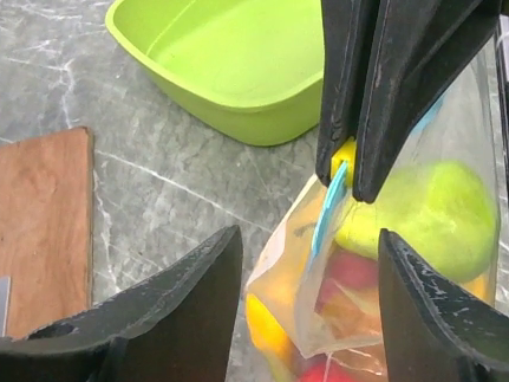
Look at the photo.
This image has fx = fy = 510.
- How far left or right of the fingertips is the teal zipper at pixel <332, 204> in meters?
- Right 0.006 m
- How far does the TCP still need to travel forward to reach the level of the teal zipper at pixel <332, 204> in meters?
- 0.011 m
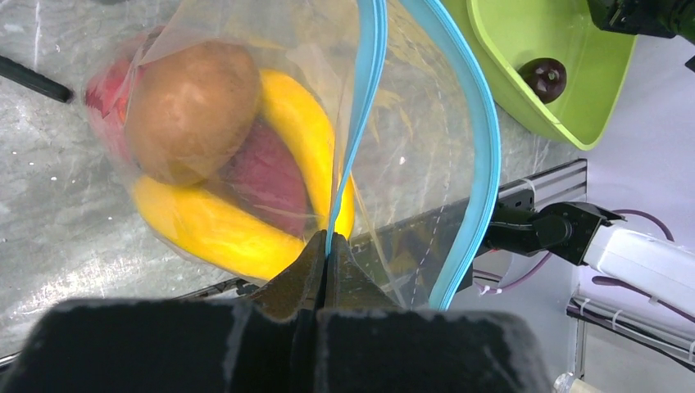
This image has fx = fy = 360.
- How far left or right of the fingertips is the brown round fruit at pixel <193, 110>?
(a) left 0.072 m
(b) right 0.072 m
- (a)
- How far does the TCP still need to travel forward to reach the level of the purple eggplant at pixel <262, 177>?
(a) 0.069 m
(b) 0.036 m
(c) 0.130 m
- (a)
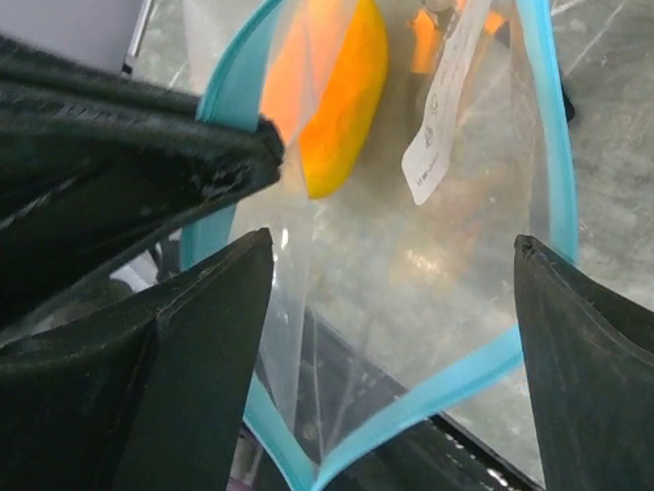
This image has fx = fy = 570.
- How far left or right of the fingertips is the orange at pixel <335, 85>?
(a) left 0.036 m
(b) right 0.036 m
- (a)
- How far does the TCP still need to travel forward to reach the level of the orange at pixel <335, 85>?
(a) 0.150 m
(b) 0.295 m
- (a)
